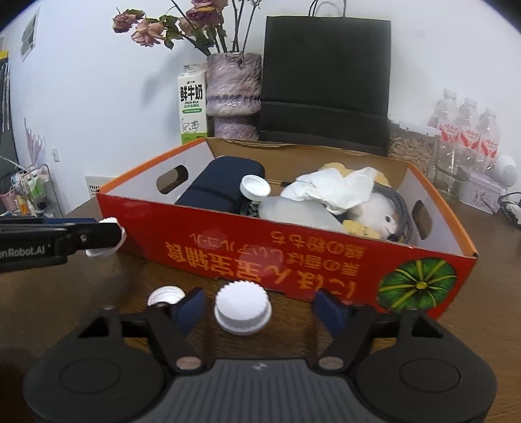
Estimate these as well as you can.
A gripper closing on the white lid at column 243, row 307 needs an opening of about 1.5 in.
